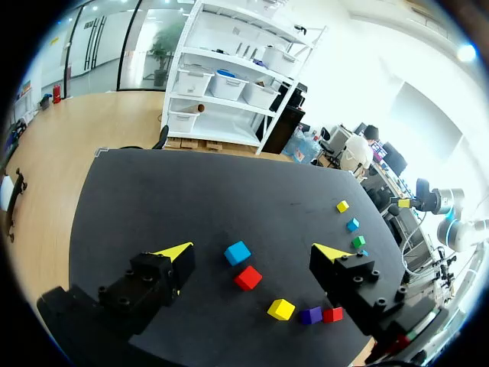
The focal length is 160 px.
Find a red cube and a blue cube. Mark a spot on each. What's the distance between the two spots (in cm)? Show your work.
Red cube: at (250, 277), depth ≈ 22.9 cm
Blue cube: at (237, 252), depth ≈ 25.1 cm
Difference across the image ≈ 4.1 cm
Depth difference = 25.1 − 22.9 = 2.2 cm
Total distance = √(difference across the image² + depth difference²) = √(4.1² + 2.2²) = 4.7 cm
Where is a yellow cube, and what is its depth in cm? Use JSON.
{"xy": [280, 309], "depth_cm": 20.4}
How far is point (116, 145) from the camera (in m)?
1.154
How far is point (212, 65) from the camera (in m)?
1.358
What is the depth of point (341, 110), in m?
2.416
